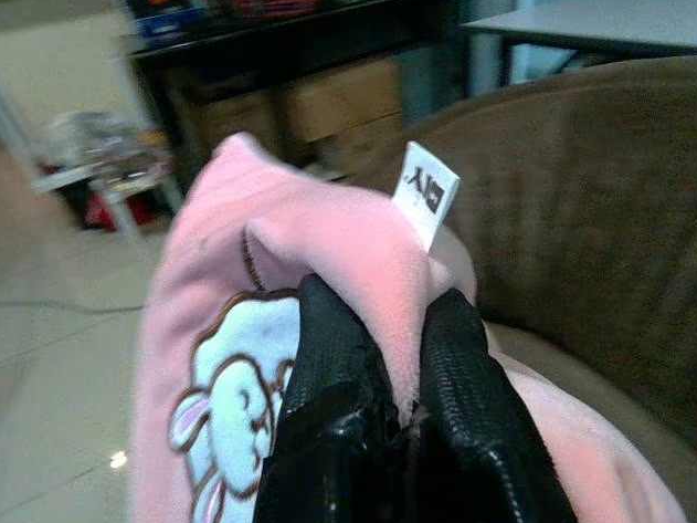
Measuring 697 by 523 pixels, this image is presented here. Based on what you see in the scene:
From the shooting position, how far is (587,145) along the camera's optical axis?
57.5cm

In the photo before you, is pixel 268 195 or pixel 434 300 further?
pixel 268 195

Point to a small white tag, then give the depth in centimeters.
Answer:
[425, 194], 8.4 centimeters

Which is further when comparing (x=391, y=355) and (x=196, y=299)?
(x=196, y=299)

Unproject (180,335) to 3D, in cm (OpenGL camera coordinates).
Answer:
(-5.6, -2.5, -15.0)

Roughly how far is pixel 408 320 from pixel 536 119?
2.077 ft

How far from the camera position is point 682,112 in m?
0.509

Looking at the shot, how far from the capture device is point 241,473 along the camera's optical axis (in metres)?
0.120

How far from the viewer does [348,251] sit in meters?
0.081

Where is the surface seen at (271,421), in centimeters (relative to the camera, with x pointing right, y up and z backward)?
(-2.0, -4.1, -11.6)

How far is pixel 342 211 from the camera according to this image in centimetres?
9.9

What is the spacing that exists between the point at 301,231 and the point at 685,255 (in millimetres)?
546

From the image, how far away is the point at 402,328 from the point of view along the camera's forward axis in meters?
0.067

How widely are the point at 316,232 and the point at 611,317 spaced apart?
591mm

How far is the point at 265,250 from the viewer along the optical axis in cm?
12.0

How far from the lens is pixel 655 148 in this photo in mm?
520

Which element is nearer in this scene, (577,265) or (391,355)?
(391,355)

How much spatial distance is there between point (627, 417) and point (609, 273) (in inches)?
7.06
